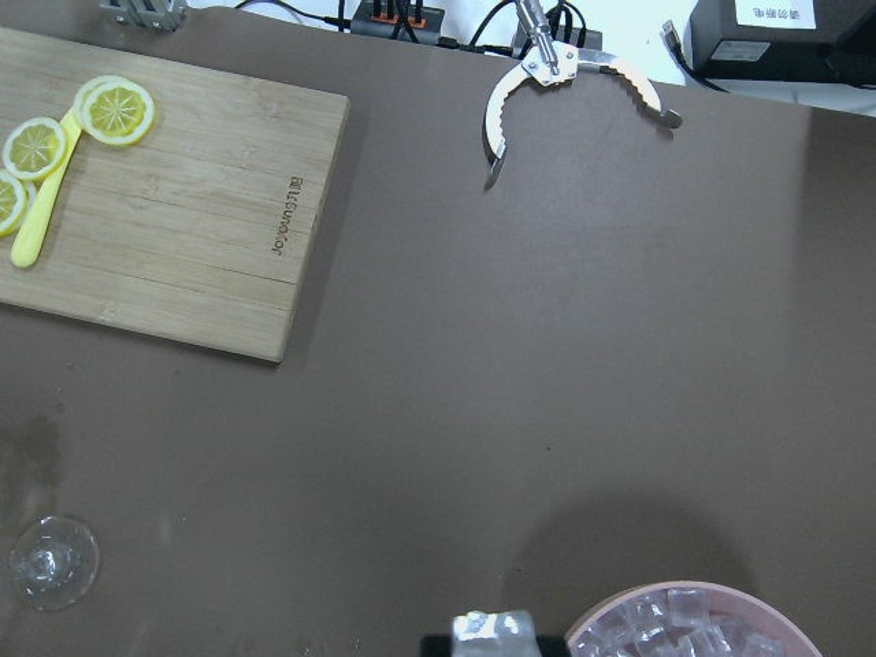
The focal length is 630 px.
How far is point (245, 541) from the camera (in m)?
0.492
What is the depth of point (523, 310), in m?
0.533
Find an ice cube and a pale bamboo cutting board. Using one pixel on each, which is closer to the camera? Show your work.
Ice cube: at (689, 602), depth ~ 41.4 cm
Pale bamboo cutting board: at (181, 236), depth ~ 52.8 cm
Depths: 41.4 < 52.8
Closer to the camera: ice cube
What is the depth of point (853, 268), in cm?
54.3
